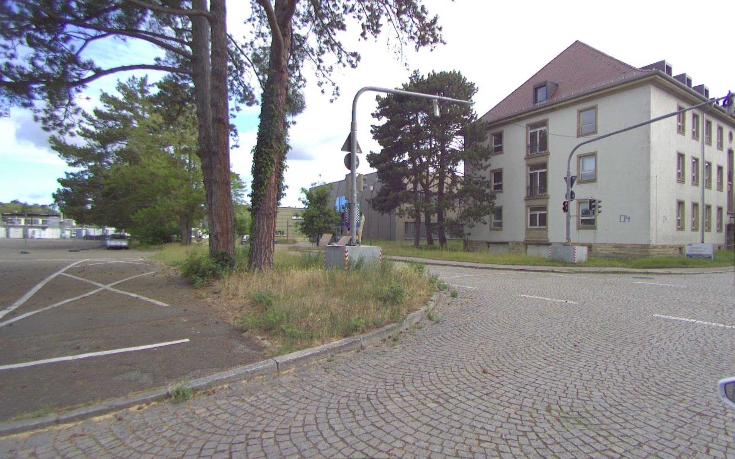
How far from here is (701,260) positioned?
2146 centimetres

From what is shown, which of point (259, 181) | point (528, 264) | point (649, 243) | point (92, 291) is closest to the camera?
point (92, 291)

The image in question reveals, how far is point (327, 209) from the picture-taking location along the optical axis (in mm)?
39573

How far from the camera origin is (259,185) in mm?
10396

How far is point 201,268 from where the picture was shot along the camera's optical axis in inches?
384

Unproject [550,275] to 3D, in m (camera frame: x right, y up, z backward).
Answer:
(6.69, -1.53, -13.97)

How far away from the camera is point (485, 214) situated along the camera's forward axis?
121 ft

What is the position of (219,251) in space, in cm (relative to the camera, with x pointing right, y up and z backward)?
(-429, -54, -1076)

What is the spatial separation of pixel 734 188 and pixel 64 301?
5174 centimetres

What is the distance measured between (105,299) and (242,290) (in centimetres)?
259

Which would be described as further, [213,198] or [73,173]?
[73,173]

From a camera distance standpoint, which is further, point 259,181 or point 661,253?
point 661,253

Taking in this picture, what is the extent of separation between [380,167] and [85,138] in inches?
1306

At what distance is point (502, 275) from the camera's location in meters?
13.6

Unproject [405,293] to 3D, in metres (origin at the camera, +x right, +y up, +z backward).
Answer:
(0.73, -1.21, -7.72)

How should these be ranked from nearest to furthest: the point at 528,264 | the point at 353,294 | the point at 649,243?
the point at 353,294, the point at 528,264, the point at 649,243

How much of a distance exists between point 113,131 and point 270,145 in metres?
37.6

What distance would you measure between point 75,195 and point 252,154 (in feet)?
128

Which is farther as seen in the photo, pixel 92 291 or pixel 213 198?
pixel 213 198

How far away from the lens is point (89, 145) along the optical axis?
39514mm

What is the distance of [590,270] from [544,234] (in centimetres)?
1552

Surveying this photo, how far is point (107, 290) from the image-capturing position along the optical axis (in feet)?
28.1

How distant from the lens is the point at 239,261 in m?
11.9
